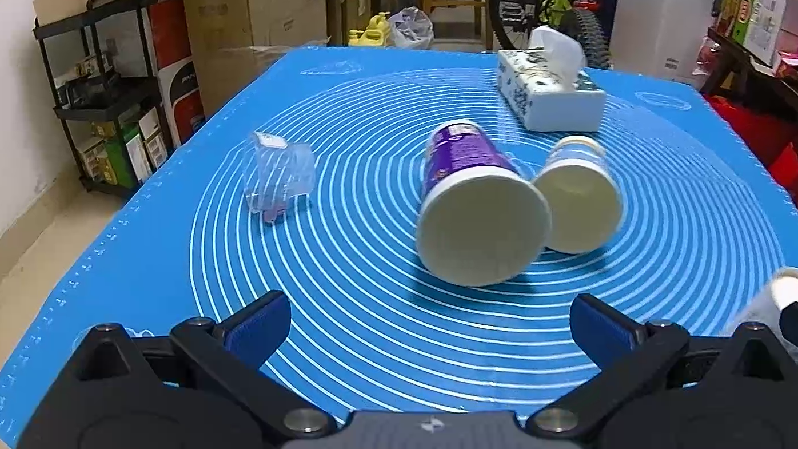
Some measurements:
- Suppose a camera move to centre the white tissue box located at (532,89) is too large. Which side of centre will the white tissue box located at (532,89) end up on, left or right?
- Left
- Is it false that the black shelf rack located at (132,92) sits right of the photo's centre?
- Yes
